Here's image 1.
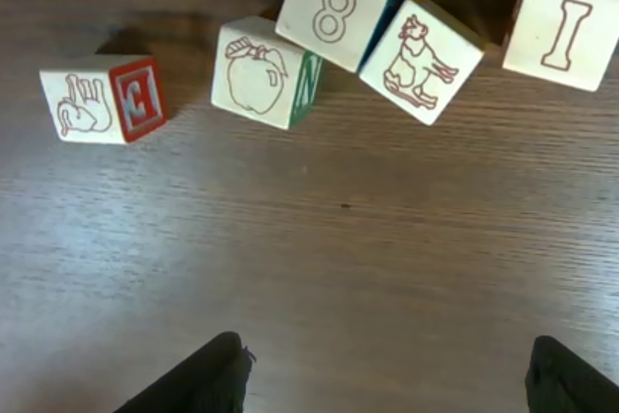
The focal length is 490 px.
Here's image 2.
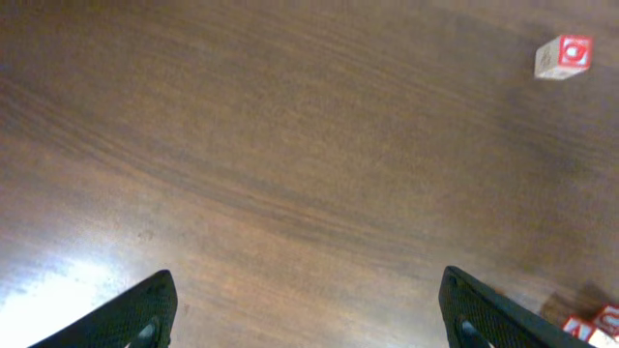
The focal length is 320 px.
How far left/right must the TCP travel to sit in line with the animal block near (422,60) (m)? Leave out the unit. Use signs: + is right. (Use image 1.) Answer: 0.012
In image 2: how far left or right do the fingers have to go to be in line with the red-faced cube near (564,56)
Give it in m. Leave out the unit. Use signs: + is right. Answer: 0.240
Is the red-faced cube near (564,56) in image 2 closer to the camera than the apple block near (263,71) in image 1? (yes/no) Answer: No
